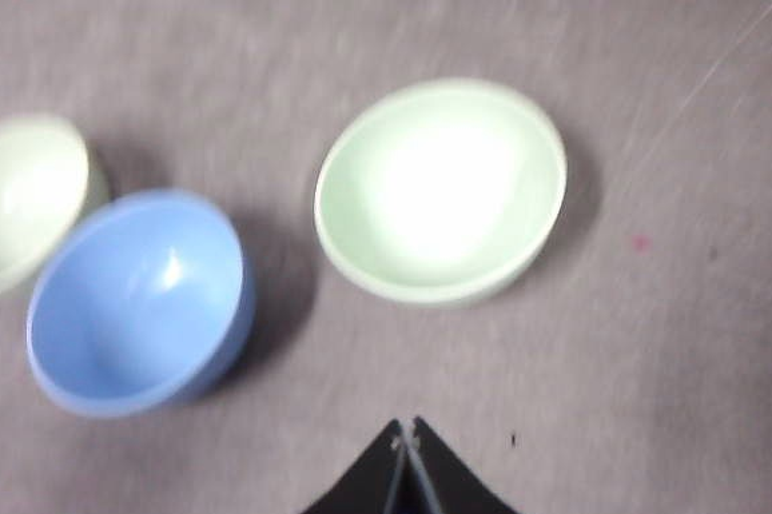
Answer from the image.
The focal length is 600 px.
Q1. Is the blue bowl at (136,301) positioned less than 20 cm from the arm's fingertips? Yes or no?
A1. No.

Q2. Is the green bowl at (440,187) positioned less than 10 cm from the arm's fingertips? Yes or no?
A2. No.

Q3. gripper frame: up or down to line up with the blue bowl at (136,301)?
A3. Down.

